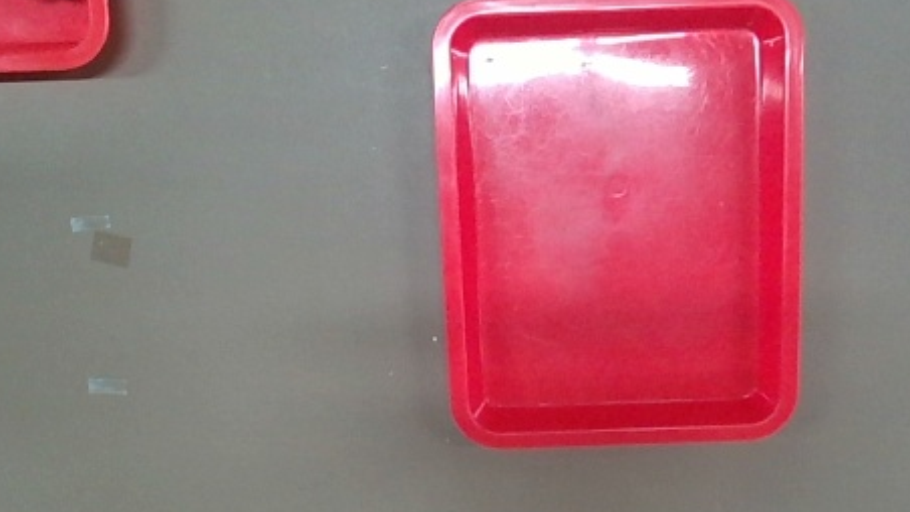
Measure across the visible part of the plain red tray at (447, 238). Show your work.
True span: about 26.6 cm
Edges: (442, 225), (802, 211)
Span in the image = sqrt((802 - 442)^2 + (225 - 211)^2) = 360 px
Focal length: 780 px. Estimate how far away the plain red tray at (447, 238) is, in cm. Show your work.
Distance = focal length * true span / span in the image = 780 * 26.6 / 360 = 57.6 cm
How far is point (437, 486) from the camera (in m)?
0.638
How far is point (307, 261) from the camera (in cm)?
61.1
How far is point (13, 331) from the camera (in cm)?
62.2
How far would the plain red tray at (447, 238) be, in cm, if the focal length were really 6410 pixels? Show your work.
Distance = focal length * true span / span in the image = 6410 * 26.6 / 360 = 473.6 cm
